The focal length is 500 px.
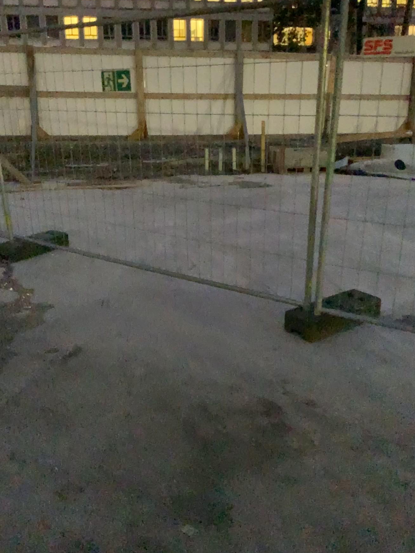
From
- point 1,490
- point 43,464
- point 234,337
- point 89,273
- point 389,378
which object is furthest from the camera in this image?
point 89,273

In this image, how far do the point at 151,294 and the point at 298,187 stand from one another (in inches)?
56.4

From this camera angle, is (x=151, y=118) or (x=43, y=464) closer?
(x=43, y=464)

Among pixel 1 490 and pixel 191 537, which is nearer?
pixel 191 537

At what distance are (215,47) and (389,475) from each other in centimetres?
256

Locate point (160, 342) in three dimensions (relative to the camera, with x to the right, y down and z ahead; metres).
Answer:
(-0.29, 0.41, 3.12)

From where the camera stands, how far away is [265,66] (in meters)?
2.95

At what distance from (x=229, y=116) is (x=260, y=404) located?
1.80 meters

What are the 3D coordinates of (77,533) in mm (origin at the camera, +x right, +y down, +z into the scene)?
(-452, 891, 1772)

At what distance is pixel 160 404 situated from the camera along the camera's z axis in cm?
249

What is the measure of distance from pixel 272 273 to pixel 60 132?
7.08ft

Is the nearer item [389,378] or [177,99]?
[389,378]

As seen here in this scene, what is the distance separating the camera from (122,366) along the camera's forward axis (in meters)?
2.84

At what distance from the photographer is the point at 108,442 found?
2.22m

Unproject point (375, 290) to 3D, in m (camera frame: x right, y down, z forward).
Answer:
(1.30, 0.11, 3.91)

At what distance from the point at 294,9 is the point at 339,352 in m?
1.97

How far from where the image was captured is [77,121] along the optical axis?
3998 mm

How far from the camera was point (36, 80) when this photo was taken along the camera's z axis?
408 cm

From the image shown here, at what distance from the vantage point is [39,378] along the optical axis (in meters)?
2.72

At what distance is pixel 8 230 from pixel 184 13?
265cm

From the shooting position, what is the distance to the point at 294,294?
135 inches

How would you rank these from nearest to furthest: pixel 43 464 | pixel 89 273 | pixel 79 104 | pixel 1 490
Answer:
pixel 1 490 → pixel 43 464 → pixel 79 104 → pixel 89 273

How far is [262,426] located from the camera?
2.35 meters
